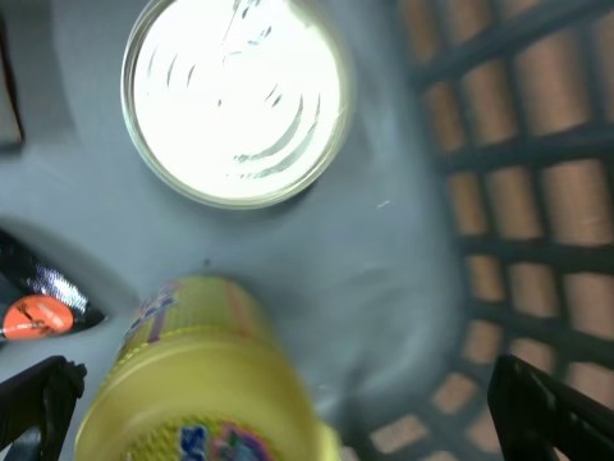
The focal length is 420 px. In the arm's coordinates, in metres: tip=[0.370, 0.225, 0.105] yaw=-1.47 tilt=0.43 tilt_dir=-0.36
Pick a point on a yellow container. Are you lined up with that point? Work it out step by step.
Yellow container: at (201, 398)
Where the gripper would land: (279, 378)
Offset right in the picture ≈ -0.017 m
Offset up in the picture ≈ 0.003 m
Picture right, in the arm's axes = (cos(yaw), sin(yaw)) = (cos(-1.47), sin(-1.47)) = (0.101, -0.995)
Picture up, in the arm's axes = (-sin(yaw), cos(yaw)) = (0.995, 0.101)
Move = offset right · picture right + offset up · picture up = -0.017 · (0.101, -0.995) + 0.003 · (0.995, 0.101) = (0.001, 0.017) m
Target = tip + move = (0.370, 0.225) + (0.001, 0.017) = (0.371, 0.242) m
Length of the move = √(0.001² + 0.017²) = 0.017 m
Lined up (within 0.02 m)? 0.017 < 0.02, so yes
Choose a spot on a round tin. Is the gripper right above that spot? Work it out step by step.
Round tin: at (236, 81)
Where the gripper would land: (279, 378)
Offset right in the picture ≈ -0.005 m
Offset up in the picture ≈ 0.079 m
Picture right, in the arm's axes = (cos(yaw), sin(yaw)) = (cos(-1.47), sin(-1.47)) = (0.101, -0.995)
Picture up, in the arm's axes = (-sin(yaw), cos(yaw)) = (0.995, 0.101)
Move = offset right · picture right + offset up · picture up = -0.005 · (0.101, -0.995) + 0.079 · (0.995, 0.101) = (0.078, 0.013) m
Target = tip + move = (0.370, 0.225) + (0.078, 0.013) = (0.448, 0.238) m
Length of the move = √(0.078² + 0.013²) = 0.079 m
Lined up (within 0.02 m)? 0.079 ≥ 0.02, so no
